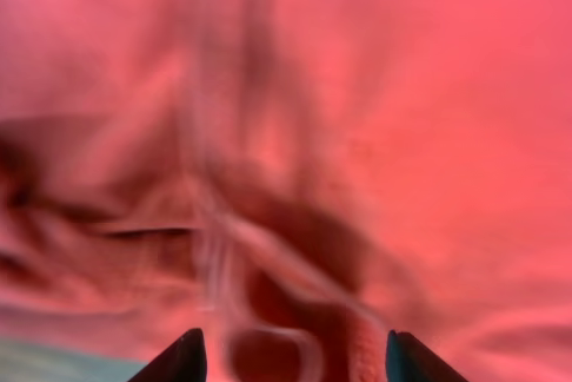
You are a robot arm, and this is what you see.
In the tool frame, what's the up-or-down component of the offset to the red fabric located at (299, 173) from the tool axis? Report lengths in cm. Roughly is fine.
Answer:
3 centimetres up
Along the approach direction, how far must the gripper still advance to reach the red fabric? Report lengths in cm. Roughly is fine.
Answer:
~5 centimetres
